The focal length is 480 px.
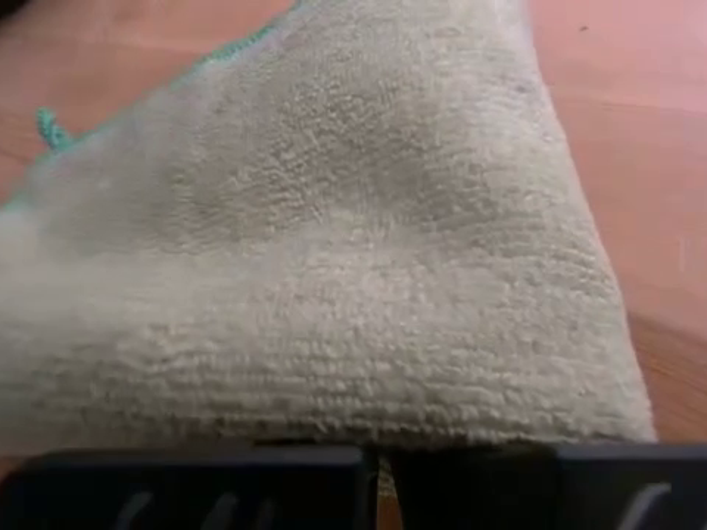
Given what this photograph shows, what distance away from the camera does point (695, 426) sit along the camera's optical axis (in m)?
0.090

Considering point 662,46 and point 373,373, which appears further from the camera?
point 662,46

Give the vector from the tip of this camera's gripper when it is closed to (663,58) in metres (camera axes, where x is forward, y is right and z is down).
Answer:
(0.012, 0.070, -0.071)

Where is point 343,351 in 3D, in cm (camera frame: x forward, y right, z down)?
(6.8, -0.1, 1.2)

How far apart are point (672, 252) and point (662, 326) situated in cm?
1.7

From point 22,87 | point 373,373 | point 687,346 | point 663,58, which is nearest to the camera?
point 373,373

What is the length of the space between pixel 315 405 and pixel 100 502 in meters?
0.033

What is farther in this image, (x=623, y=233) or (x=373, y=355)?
(x=623, y=233)

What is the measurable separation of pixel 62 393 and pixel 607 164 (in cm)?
12.3

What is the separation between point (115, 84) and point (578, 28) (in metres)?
0.176

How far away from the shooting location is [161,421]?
70mm

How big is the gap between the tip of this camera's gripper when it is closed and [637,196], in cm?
6.7

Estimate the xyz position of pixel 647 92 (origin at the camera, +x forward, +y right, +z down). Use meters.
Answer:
(0.119, 0.072, -0.043)

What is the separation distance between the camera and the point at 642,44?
0.408ft

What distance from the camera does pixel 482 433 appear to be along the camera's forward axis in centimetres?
6.0

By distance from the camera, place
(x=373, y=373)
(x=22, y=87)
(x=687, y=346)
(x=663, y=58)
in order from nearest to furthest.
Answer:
(x=373, y=373)
(x=687, y=346)
(x=663, y=58)
(x=22, y=87)

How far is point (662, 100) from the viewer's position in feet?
0.383

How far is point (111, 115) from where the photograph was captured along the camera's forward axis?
0.191 m

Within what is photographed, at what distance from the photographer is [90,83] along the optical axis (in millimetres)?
205

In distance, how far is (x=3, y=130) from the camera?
0.215m

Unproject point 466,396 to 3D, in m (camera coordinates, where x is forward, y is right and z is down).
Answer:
(0.063, 0.015, 0.017)

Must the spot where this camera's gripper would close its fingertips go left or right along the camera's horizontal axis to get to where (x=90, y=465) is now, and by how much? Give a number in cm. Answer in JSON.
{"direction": "left", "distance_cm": 2.7}

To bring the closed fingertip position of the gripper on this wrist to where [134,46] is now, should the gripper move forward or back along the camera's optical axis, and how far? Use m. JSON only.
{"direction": "forward", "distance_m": 0.096}

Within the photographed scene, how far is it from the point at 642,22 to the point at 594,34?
0.012 meters

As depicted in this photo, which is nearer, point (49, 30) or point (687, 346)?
point (687, 346)

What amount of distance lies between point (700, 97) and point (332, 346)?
10.9 cm

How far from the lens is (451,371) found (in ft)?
0.213
